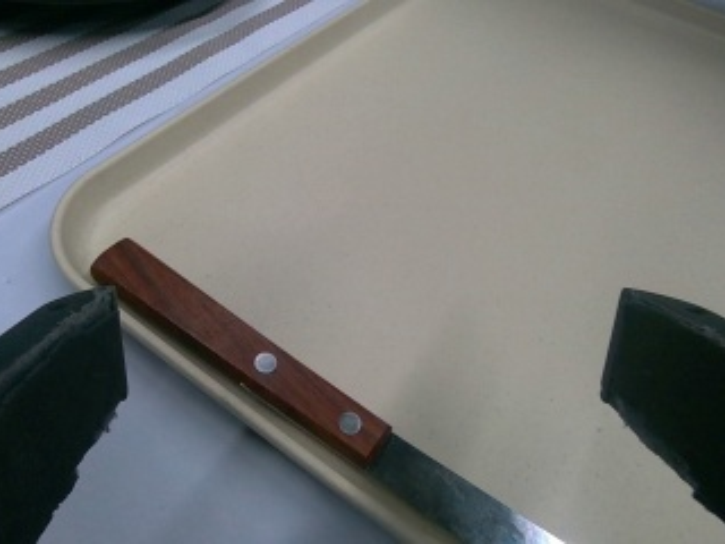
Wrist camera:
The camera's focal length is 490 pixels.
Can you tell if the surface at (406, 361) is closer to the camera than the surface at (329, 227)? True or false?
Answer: true
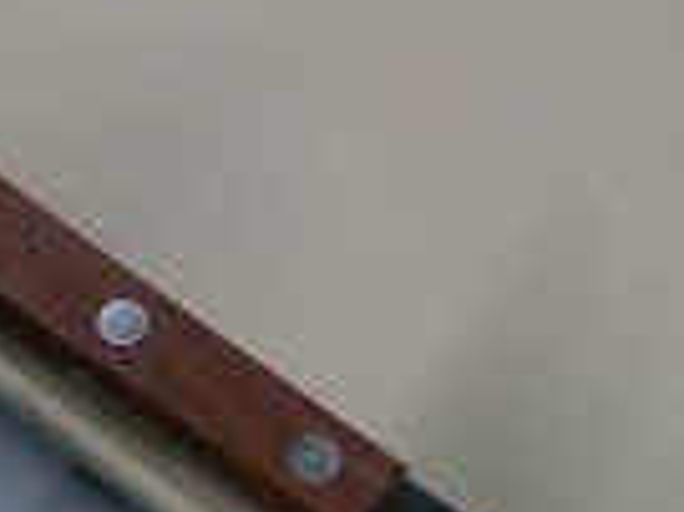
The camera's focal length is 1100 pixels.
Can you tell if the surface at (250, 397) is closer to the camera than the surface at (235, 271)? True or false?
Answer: true
